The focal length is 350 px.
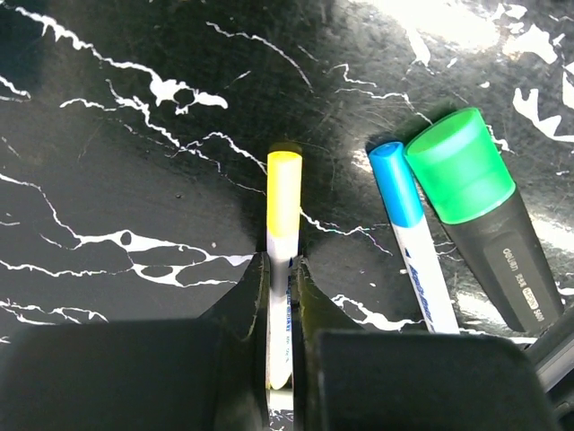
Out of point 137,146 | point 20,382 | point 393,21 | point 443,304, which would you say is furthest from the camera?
point 443,304

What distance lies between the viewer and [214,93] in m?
0.120

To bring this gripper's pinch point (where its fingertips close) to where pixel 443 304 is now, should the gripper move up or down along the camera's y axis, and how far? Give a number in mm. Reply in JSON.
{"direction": "down", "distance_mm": 18}

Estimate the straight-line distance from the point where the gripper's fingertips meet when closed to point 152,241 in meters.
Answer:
0.057

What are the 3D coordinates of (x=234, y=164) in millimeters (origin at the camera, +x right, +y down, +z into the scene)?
(-20, -20, 132)

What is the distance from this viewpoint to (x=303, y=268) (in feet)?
0.451

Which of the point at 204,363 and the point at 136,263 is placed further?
the point at 136,263

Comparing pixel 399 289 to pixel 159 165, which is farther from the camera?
pixel 399 289

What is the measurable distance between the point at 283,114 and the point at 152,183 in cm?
5.8

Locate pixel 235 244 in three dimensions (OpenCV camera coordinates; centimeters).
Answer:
(-2.2, 1.1, 14.9)

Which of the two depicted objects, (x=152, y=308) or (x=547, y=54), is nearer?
(x=547, y=54)

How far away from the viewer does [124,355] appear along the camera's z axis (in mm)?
32

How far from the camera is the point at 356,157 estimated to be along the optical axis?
0.129 metres

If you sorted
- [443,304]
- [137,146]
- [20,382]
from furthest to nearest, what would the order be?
1. [443,304]
2. [137,146]
3. [20,382]

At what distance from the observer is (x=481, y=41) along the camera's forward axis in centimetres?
11.0

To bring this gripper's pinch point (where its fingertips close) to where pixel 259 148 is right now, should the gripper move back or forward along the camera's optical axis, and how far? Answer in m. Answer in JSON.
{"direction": "back", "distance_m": 0.021}

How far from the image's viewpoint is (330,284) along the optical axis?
6.21 inches

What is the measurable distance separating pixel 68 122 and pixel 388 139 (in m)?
0.116

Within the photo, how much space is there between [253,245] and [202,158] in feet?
0.138

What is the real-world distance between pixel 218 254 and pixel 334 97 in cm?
8.0

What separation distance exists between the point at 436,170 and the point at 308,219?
0.169 feet

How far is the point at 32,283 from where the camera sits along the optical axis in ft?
0.534

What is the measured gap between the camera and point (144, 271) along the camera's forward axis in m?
0.157

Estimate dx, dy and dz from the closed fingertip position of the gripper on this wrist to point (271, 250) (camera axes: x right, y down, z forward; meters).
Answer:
(-0.005, -0.007, -0.010)

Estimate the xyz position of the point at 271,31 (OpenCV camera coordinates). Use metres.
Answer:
(-0.005, -0.059, 0.110)

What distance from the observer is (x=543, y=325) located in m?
0.150
